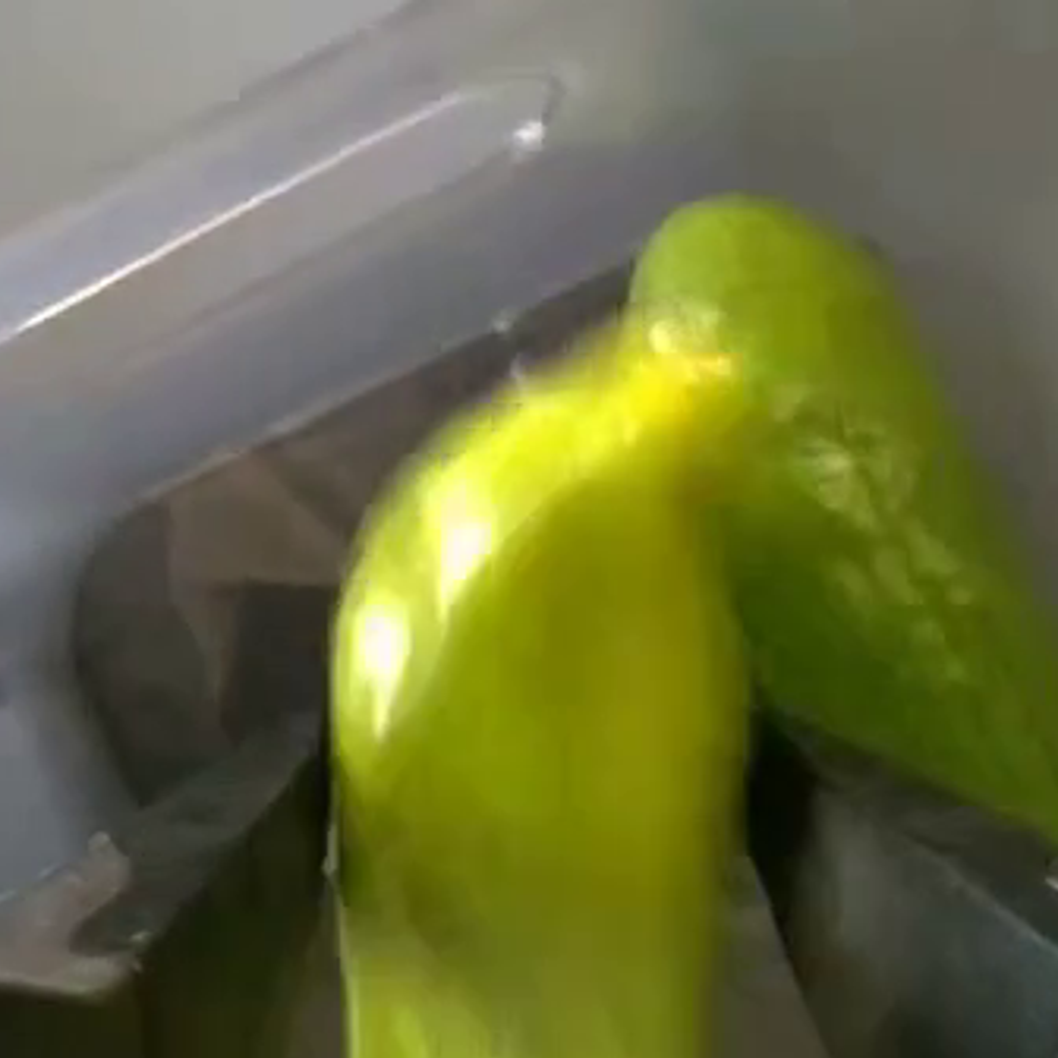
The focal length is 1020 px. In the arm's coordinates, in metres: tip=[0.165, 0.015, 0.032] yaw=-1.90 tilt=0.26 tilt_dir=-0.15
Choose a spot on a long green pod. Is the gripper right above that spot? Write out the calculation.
Long green pod: at (533, 785)
Where the gripper would land: (543, 755)
Gap right in the picture ~ -0.002 m
Gap up in the picture ~ 0.003 m
Picture right, in the arm's axes = (cos(yaw), sin(yaw)) = (cos(-1.90), sin(-1.90)) = (-0.323, -0.946)
Picture up, in the arm's axes = (-sin(yaw), cos(yaw)) = (0.946, -0.323)
Move = gap right * picture right + gap up * picture up = -0.002 * (-0.323, -0.946) + 0.003 * (0.946, -0.323) = (0.003, 0.001) m
New position = tip + move = (0.165, 0.015) + (0.003, 0.001) = (0.168, 0.016) m
Length of the move = sqrt(0.003**2 + 0.001**2) = 0.003 m
Lined up (within 0.02 m)? 0.003 < 0.02, so yes
